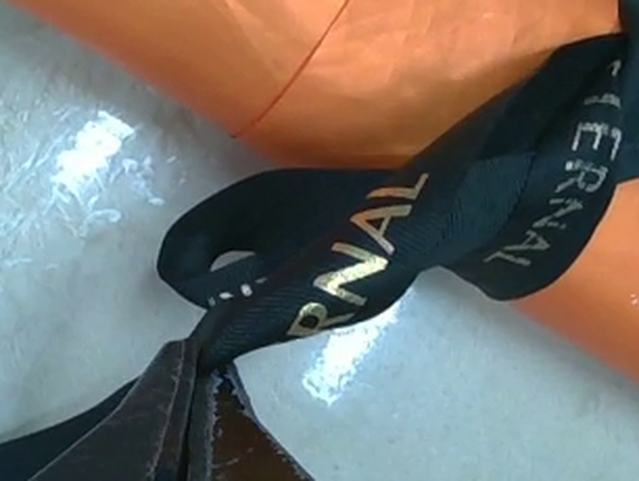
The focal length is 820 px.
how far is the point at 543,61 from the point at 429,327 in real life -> approx. 8.9 centimetres
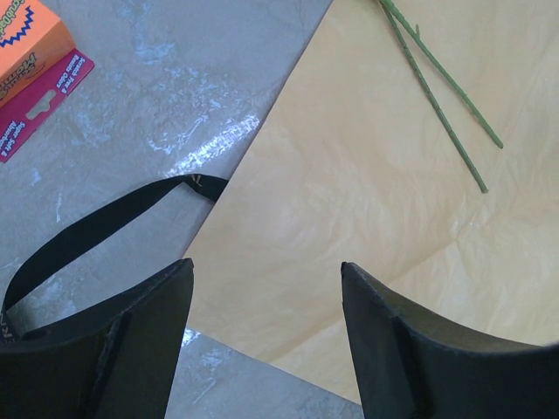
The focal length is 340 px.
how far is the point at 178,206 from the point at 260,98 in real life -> approx. 12.4 centimetres
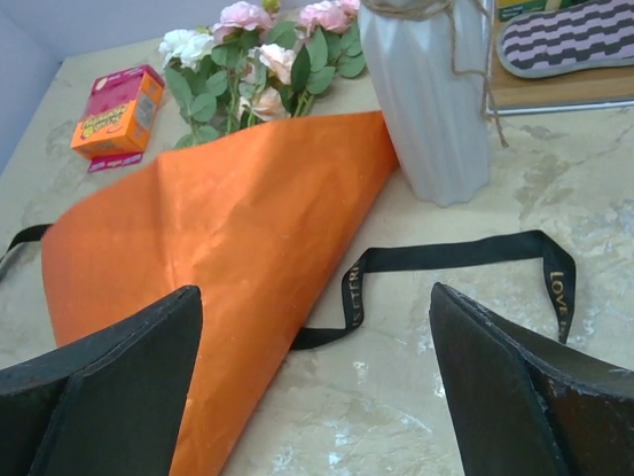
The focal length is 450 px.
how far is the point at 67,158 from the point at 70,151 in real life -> approx. 1.3 centimetres
